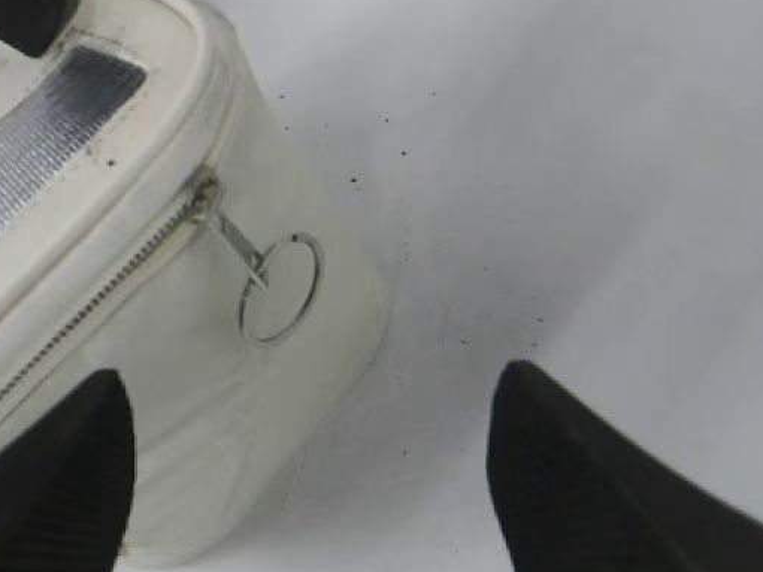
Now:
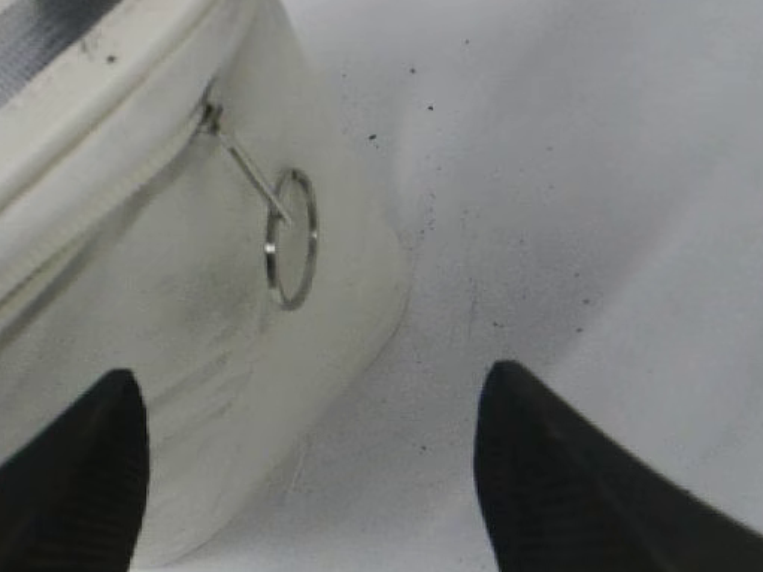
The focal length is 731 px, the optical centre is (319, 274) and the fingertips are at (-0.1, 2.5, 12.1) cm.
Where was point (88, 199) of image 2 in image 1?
[96, 278]
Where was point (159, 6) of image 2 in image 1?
[147, 117]
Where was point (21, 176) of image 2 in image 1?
[45, 261]
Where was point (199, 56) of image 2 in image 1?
[180, 158]
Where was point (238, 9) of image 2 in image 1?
[211, 115]
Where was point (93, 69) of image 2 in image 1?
[97, 171]
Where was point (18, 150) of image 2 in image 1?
[43, 239]
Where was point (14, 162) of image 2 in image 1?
[41, 249]
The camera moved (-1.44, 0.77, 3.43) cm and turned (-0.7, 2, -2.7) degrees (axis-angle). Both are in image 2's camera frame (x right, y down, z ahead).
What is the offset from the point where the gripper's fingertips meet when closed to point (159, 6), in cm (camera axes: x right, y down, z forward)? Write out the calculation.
In image 1: (147, 117)
Lens distortion: small
Corrected for the turn = (147, 117) rotated by (0.7, -2, 2.7) degrees = (127, 98)
Shift in y = 98 - 6 = 92 px
Pixels from centre = 98 - 274 = -176 px
Depth = (focal length * move down - pixels from centre * move ahead) / shift = (731 * 0.77 - (-176) * 3.43) / 92 = (562.87 - (-603.68)) / 92 = 1166.55 / 92 = 12.7 cm
Right of the camera = (x - centre x) * depth / focal length = (159 - 319) * 12.7 / 731 = -2.8 cm
Down from the camera = (y - centre y) * depth / focal length = (6 - 274) * 12.7 / 731 = -4.7 cm
From the fingertips = (right, down, depth) - fingertips = (-2.8, -4.7, 12.7) - (-0.1, 2.5, 12.1) = (-2.7, -7.2, 0.6) cm
Would the fingertips close on that exact spot? no
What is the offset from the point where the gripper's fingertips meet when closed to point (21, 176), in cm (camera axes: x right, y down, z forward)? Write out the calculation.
In image 1: (45, 261)
Lens distortion: small
Corrected for the turn = (45, 261) rotated by (0.7, -2, 2.7) degrees = (17, 238)
Shift in y = 238 - 176 = 62 px
Pixels from centre = 238 - 274 = -36 px
Depth = (focal length * move down - pixels from centre * move ahead) / shift = (731 * 0.77 - (-36) * 3.43) / 62 = (562.87 - (-123.48)) / 62 = 686.35 / 62 = 11.1 cm
Right of the camera = (x - centre x) * depth / focal length = (21 - 319) * 11.1 / 731 = -4.5 cm
Down from the camera = (y - centre y) * depth / focal length = (176 - 274) * 11.1 / 731 = -1.5 cm
From the fingertips = (right, down, depth) - fingertips = (-4.5, -1.5, 11.1) - (-0.1, 2.5, 12.1) = (-4.4, -4.0, -1.0) cm
Would the fingertips close on that exact spot? no
